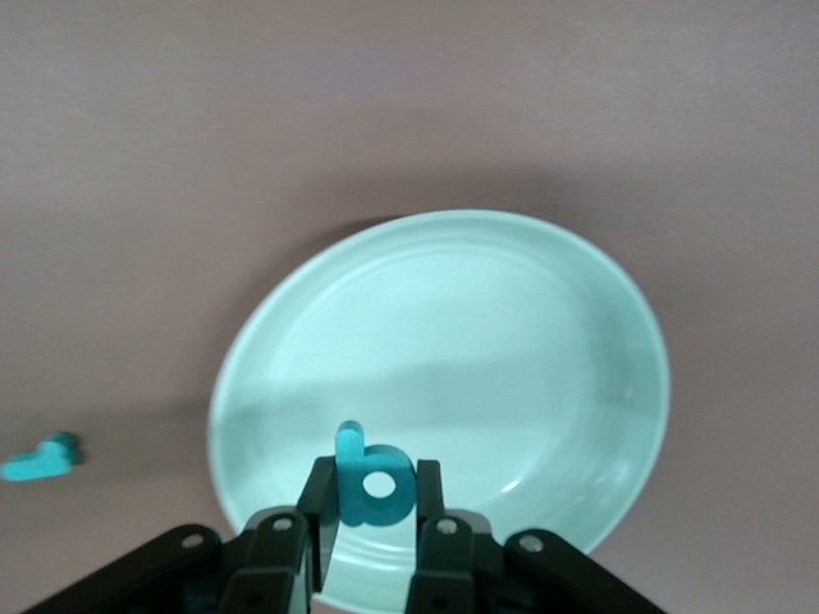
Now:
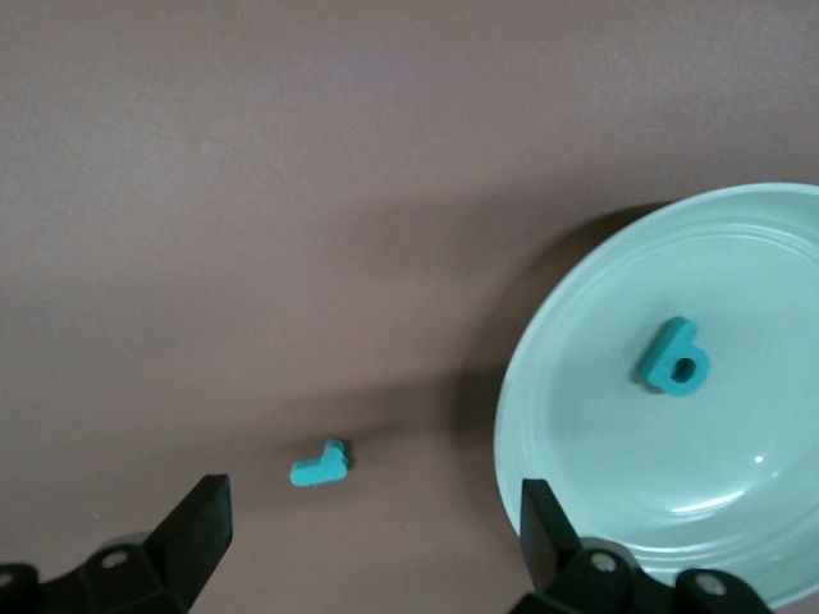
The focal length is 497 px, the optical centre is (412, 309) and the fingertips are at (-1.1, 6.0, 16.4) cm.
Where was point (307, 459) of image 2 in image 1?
[23, 453]
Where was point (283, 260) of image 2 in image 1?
out of view
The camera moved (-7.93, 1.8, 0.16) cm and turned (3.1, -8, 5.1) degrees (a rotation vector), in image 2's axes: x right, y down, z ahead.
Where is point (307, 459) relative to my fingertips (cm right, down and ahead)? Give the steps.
Same point in image 1: (23, 453)
Lens distortion: small
With the camera's turn undone = (23, 453) rotated by (-3.1, 8, -5.1) degrees = (133, 497)
Parallax in x = 133 - 307 = -174 px
Pixels from centre = 133 - 412 = -279 px
Depth = (focal length · move right - pixels from centre · move ahead) / parallax = (497 · (-7.93) - (-279) · 0.16) / (-174) = (-3941.21 - (-44.64)) / (-174) = -3896.57 / (-174) = 22.4 cm
Right of the camera = (x - centre x) · depth / focal length = (307 - 412) · 22.4 / 497 = -4.7 cm
Down from the camera = (y - centre y) · depth / focal length = (459 - 309) · 22.4 / 497 = 6.8 cm
From the fingertips = (right, down, depth) - fingertips = (-4.7, 6.8, 22.4) - (-1.1, 6.0, 16.4) = (-3.6, 0.8, 6.0) cm
Would the fingertips close on that exact spot? no
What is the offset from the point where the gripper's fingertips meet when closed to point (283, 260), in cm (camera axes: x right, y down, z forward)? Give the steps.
Same point in image 1: out of view, so can't triangulate
Estimated depth ≈ 20.3 cm
Right of the camera = (x - centre x) · depth / focal length = (283 - 412) · 20.3 / 497 = -5.3 cm
Down from the camera = (y - centre y) · depth / focal length = (260 - 309) · 20.3 / 497 = -2.0 cm
From the fingertips = (right, down, depth) - fingertips = (-5.3, -2.0, 20.3) - (-1.1, 6.0, 16.4) = (-4.2, -8.0, 3.9) cm
Would the fingertips close on that exact spot? no
